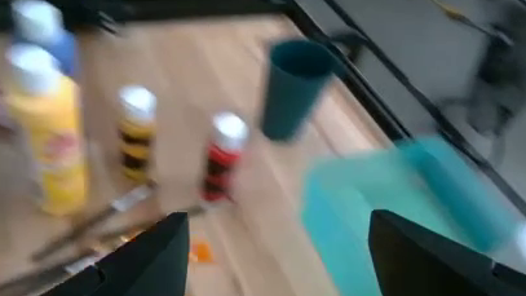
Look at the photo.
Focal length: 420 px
Question: Would the dark cup located at 300,61 have to shift right in the image to move horizontally toward the small blue bottle located at 36,16?
Answer: No.

Question: To centre the small blue bottle located at 36,16 in the next shot, should the wrist yaw left or right?
Answer: Left.

Question: If depth keying removed only the more distant of the dark cup located at 300,61 and the small blue bottle located at 36,16, would the small blue bottle located at 36,16 disappear from the picture?
Answer: No.

Question: If I tell someone to run a cable straight from the camera to one object, which needs less cable, the small blue bottle located at 36,16 or the dark cup located at 300,61?
Answer: The small blue bottle.

